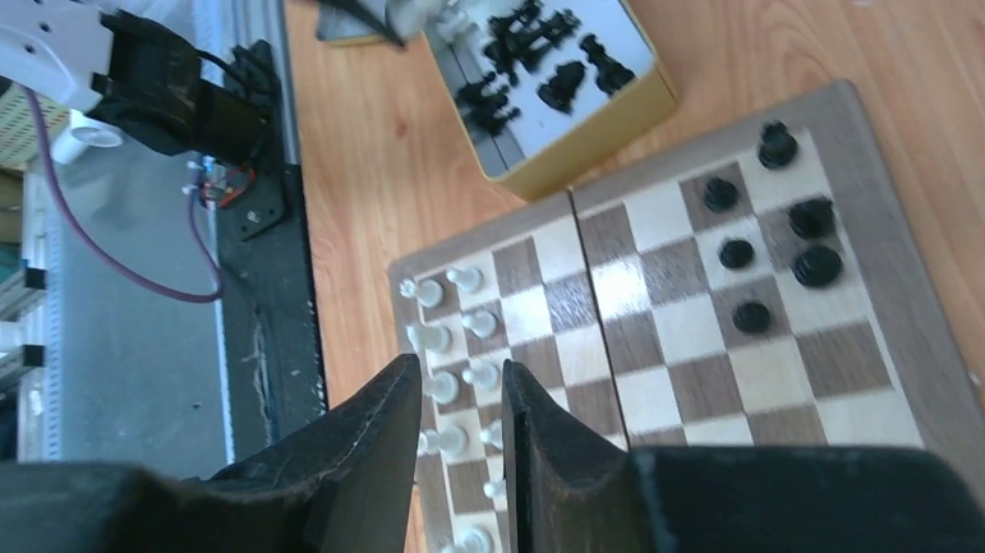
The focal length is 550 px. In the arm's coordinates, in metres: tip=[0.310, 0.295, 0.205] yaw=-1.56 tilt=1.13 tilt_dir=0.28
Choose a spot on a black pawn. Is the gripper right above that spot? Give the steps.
Black pawn: at (778, 150)
Going straight down, the gripper lands at: (628, 384)
Error right in the picture ~ 0.081 m
Error up in the picture ~ 0.106 m
Picture right, in the arm's axes = (cos(yaw), sin(yaw)) = (cos(-1.56), sin(-1.56)) = (0.011, -1.000)
Picture up, in the arm's axes = (-sin(yaw), cos(yaw)) = (1.000, 0.011)
Move = error right * picture right + error up * picture up = 0.081 * (0.011, -1.000) + 0.106 * (1.000, 0.011) = (0.107, -0.080) m
New position = tip + move = (0.310, 0.295) + (0.107, -0.080) = (0.417, 0.215) m
Distance to move = sqrt(0.107**2 + (-0.080)**2) = 0.134 m
Lined up (within 0.02 m)? 0.134 >= 0.02, so no
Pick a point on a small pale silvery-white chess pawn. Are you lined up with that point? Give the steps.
Small pale silvery-white chess pawn: at (428, 293)
Going straight down, the gripper lands at: (628, 384)
Error right in the picture ~ -0.125 m
Error up in the picture ~ 0.061 m
Picture right, in the arm's axes = (cos(yaw), sin(yaw)) = (cos(-1.56), sin(-1.56)) = (0.011, -1.000)
Picture up, in the arm's axes = (-sin(yaw), cos(yaw)) = (1.000, 0.011)
Move = error right * picture right + error up * picture up = -0.125 * (0.011, -1.000) + 0.061 * (1.000, 0.011) = (0.060, 0.126) m
New position = tip + move = (0.310, 0.295) + (0.060, 0.126) = (0.370, 0.421) m
Distance to move = sqrt(0.060**2 + 0.126**2) = 0.140 m
Lined up (within 0.02 m)? 0.140 >= 0.02, so no
